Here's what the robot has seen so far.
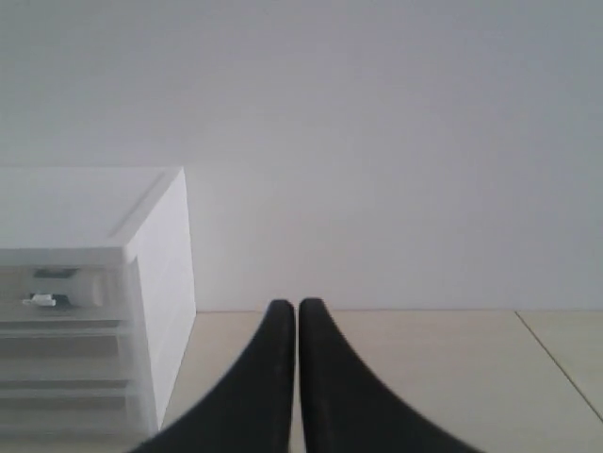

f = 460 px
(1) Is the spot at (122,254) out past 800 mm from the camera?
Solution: no
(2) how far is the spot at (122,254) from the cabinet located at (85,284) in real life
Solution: 64 mm
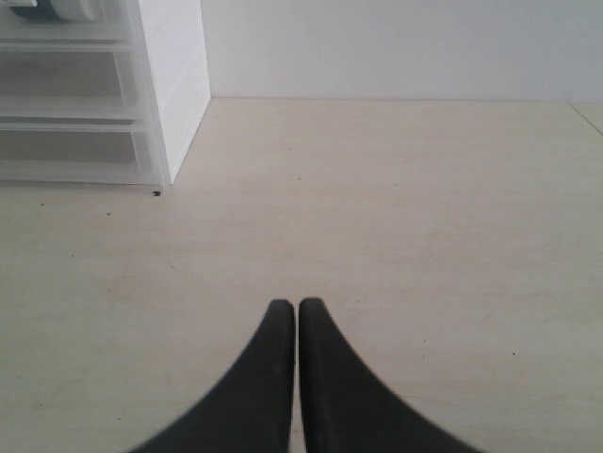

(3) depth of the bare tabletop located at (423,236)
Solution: 421 mm
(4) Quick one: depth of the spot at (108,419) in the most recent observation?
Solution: 277 mm
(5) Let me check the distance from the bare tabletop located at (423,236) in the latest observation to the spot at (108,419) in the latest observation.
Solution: 284 mm
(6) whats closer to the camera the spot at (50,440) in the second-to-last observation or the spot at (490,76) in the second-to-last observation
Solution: the spot at (50,440) in the second-to-last observation
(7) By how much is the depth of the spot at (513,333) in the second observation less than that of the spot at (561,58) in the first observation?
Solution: 274 mm
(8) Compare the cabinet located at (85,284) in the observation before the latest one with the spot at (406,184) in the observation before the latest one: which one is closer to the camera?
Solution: the cabinet located at (85,284) in the observation before the latest one
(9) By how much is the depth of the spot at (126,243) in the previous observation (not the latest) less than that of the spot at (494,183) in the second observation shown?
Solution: 65 mm
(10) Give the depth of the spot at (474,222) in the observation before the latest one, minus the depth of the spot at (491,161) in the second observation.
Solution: 159 mm
